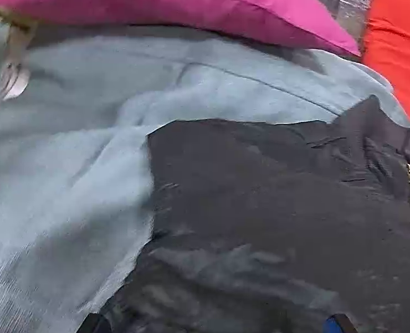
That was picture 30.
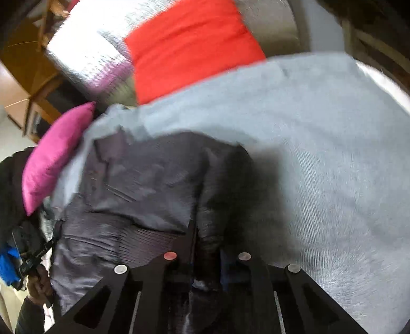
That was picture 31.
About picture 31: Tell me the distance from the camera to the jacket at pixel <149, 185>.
6.6 inches

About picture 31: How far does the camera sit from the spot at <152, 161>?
7.3 inches

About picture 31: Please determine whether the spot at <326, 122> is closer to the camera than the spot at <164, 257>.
no

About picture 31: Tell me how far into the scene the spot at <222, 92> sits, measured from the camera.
9.8 inches

